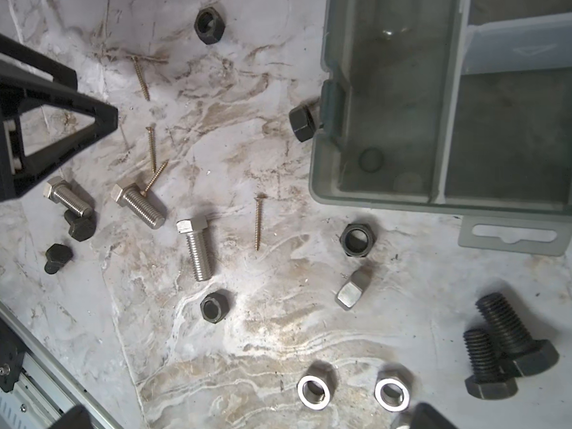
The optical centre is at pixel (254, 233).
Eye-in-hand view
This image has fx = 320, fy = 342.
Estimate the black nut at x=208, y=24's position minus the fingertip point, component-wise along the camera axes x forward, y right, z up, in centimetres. (16.6, -3.4, 21.1)
